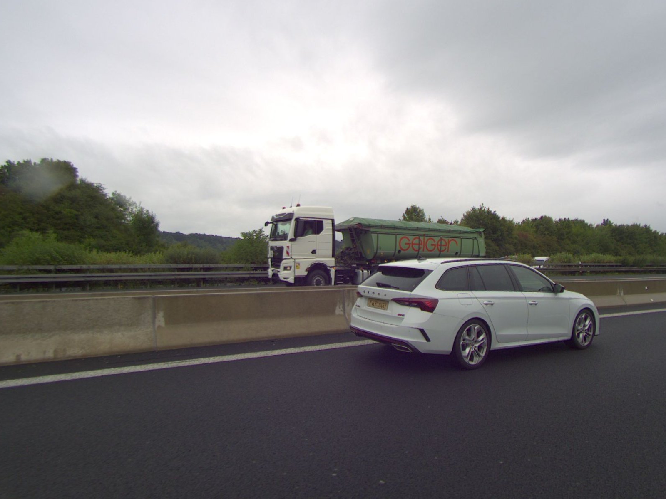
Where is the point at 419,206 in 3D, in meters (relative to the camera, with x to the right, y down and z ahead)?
(15.56, -7.37, 73.35)

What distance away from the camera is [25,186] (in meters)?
41.4

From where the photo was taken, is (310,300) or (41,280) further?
(41,280)

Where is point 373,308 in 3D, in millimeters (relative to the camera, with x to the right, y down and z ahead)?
(471, 666, 4779)

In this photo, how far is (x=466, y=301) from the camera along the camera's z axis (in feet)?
18.0

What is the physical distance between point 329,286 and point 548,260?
37795 mm

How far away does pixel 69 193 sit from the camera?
1614 inches

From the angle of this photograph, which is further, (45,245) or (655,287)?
(45,245)

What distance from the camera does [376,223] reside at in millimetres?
19351

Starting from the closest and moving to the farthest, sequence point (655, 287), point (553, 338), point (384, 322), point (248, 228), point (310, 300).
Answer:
point (384, 322) < point (310, 300) < point (553, 338) < point (655, 287) < point (248, 228)

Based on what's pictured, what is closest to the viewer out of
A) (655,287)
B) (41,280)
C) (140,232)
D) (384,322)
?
(384,322)

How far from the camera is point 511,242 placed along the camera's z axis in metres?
72.9

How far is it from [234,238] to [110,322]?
1877 centimetres

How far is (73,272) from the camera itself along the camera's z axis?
1897 cm

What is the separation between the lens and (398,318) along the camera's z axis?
15.9 ft

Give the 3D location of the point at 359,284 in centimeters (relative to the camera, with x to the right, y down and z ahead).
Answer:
(32, 40, 487)

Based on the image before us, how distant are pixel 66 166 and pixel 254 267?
3534 cm

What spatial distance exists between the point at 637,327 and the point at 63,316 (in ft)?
34.8

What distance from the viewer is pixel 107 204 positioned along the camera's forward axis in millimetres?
46382

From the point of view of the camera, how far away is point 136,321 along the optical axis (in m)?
6.26

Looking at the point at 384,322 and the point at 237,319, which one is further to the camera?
the point at 237,319

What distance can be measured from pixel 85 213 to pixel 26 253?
2580 centimetres

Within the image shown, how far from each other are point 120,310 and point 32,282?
16.5 m
